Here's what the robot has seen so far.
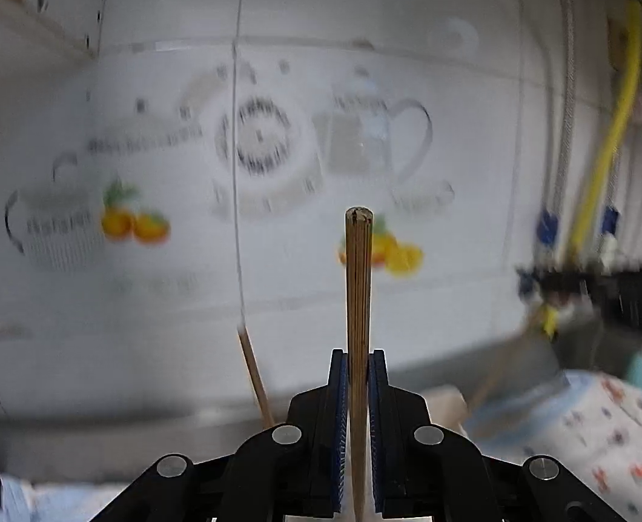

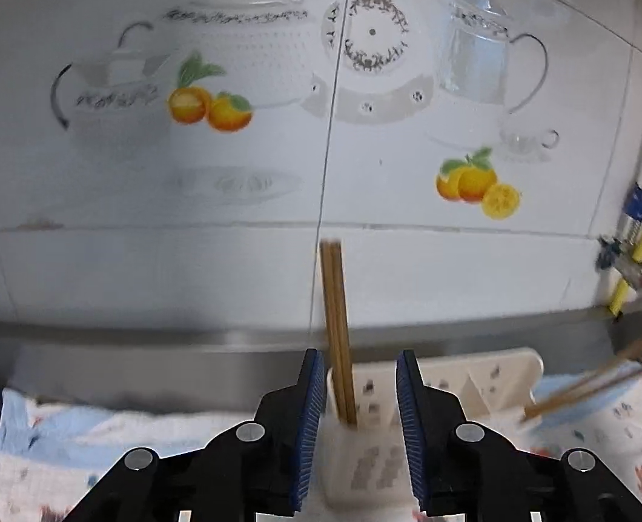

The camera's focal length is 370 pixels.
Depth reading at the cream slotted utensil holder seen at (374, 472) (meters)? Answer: Approx. 0.260 meters.
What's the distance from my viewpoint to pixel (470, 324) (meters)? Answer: Approx. 0.394 meters.
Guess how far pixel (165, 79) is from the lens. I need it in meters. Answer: Approx. 0.239 meters.
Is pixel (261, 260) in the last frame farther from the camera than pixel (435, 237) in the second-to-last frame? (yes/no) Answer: No.
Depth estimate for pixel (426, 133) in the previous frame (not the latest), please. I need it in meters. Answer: Approx. 0.357 meters.
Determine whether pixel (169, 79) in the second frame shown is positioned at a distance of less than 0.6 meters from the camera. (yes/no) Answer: Yes.
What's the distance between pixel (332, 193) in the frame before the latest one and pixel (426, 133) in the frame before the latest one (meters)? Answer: Approx. 0.118 meters.
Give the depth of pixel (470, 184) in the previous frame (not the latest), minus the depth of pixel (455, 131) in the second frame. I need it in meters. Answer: 0.100 meters.
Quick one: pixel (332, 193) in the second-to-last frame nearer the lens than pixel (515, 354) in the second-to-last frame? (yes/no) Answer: Yes.
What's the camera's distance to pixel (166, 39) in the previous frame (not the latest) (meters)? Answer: Approx. 0.256 meters.
